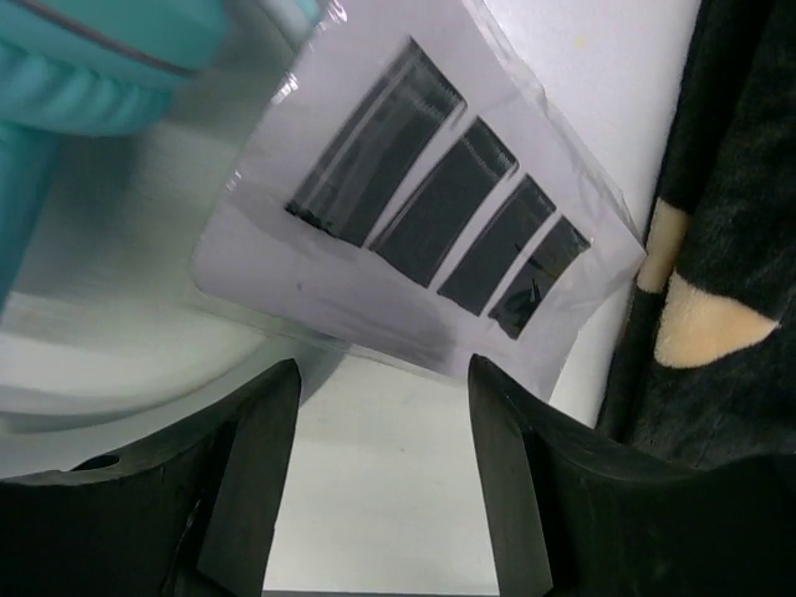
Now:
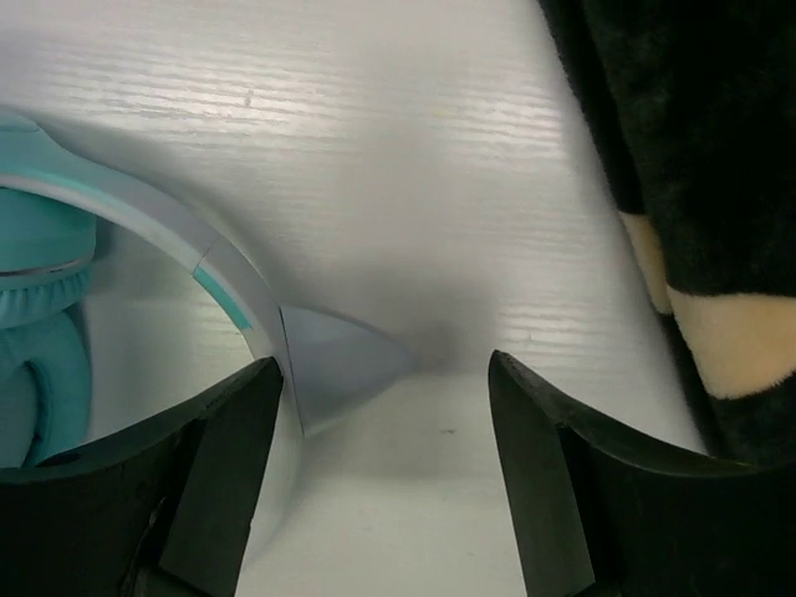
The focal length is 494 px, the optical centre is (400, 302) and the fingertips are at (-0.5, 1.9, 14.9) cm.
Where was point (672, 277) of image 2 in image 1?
[685, 270]
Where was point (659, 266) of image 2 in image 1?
[670, 255]
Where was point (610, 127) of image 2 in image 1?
[708, 132]
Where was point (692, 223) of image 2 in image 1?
[733, 237]
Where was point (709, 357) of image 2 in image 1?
[677, 335]
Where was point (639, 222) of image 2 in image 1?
[677, 216]
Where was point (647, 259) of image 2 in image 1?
[662, 246]
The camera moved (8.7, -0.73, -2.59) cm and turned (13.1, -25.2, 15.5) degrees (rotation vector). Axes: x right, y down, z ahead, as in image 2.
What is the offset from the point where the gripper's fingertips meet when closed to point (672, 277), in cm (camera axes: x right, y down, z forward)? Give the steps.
Match in image 1: (685, 270)
Lens distortion: small
Corrected for the turn = (685, 270) rotated by (-13.1, 25.2, -15.5) degrees = (1085, 245)
Parallax in x = 1085 - 672 = 413 px
Pixels from centre = 1085 - 400 = 685 px
Depth = (focal length * move right - pixels from centre * move ahead) / parallax = (494 * 8.7 - 685 * (-2.59)) / 413 = (4297.8 - (-1774.15)) / 413 = 6071.95 / 413 = 14.7 cm
Right of the camera = (x - centre x) * depth / focal length = (672 - 400) * 14.7 / 494 = 8.1 cm
Down from the camera = (y - centre y) * depth / focal length = (277 - 302) * 14.7 / 494 = -0.7 cm
From the fingertips = (right, down, depth) - fingertips = (8.1, -0.7, 14.7) - (-0.5, 1.9, 14.9) = (8.6, -2.6, -0.2) cm
Between the fingers? no
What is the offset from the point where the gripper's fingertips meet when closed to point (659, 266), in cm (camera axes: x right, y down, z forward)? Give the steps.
Match in image 1: (670, 255)
Lens distortion: small
Corrected for the turn = (670, 255) rotated by (-13.1, 25.2, -15.5) degrees = (1042, 233)
Parallax in x = 1042 - 659 = 383 px
Pixels from centre = 1042 - 400 = 642 px
Depth = (focal length * move right - pixels from centre * move ahead) / parallax = (494 * 8.7 - 642 * (-2.59)) / 383 = (4297.8 - (-1662.78)) / 383 = 5960.58 / 383 = 15.6 cm
Right of the camera = (x - centre x) * depth / focal length = (659 - 400) * 15.6 / 494 = 8.2 cm
Down from the camera = (y - centre y) * depth / focal length = (266 - 302) * 15.6 / 494 = -1.1 cm
From the fingertips = (right, down, depth) - fingertips = (8.2, -1.1, 15.6) - (-0.5, 1.9, 14.9) = (8.7, -3.0, 0.7) cm
Between the fingers? no
